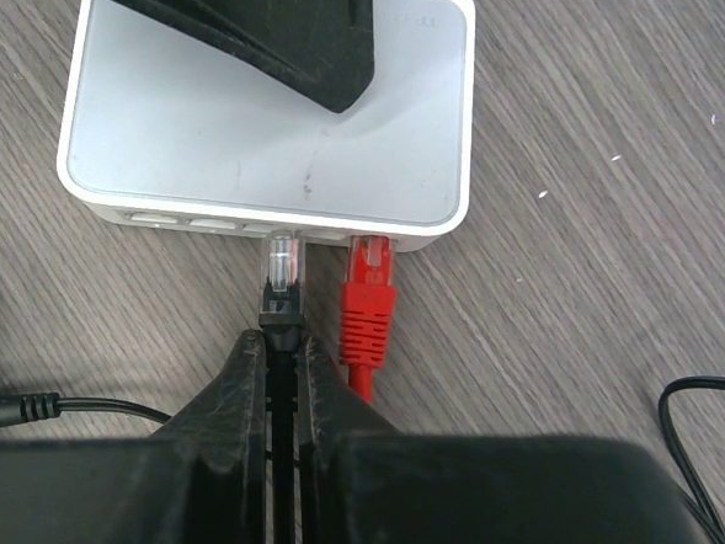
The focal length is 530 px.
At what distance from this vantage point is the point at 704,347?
7.04 inches

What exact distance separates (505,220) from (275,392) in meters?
0.098

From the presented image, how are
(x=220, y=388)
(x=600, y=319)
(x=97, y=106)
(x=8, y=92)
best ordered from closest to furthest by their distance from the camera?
(x=220, y=388) < (x=97, y=106) < (x=8, y=92) < (x=600, y=319)

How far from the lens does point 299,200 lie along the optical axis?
0.129 metres

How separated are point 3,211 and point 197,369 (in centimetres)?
7.2

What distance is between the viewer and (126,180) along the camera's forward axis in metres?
0.122

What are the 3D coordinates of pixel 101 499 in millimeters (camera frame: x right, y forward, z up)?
(-16, 30, -14)

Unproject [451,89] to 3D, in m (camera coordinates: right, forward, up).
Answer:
(0.022, 0.140, 0.047)

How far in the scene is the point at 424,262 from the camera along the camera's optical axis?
0.536 ft

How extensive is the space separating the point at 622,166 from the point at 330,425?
140mm

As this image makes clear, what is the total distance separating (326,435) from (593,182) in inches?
5.29

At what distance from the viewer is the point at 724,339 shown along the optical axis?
180 millimetres

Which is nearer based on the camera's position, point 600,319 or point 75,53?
point 75,53

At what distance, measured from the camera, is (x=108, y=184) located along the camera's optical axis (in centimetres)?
12.1

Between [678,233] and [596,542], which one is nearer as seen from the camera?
[596,542]

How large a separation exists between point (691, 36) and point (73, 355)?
0.217m

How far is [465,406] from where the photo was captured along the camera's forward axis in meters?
0.162

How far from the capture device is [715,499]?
17.5cm

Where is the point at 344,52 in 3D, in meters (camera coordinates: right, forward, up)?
(-0.004, 0.116, 0.047)

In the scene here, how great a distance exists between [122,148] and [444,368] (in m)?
0.108

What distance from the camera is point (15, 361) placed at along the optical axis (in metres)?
0.138

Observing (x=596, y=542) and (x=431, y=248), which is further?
(x=431, y=248)

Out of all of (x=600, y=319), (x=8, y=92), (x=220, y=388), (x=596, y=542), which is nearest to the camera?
(x=596, y=542)
